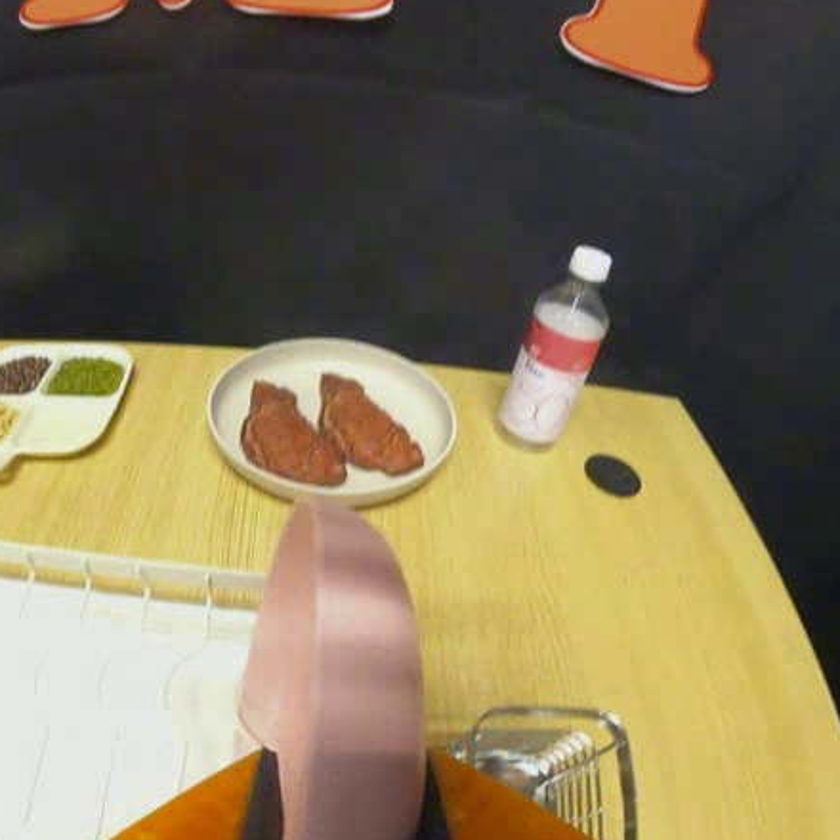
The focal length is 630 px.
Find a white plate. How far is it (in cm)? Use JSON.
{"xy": [333, 359], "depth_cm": 52.1}
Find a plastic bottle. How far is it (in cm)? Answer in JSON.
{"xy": [558, 350], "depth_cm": 41.5}
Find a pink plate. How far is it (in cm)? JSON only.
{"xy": [333, 690], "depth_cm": 11.4}
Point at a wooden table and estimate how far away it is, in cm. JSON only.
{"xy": [669, 634], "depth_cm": 37.0}
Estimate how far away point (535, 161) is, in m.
0.44
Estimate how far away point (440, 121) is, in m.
0.42
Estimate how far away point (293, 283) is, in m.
0.56
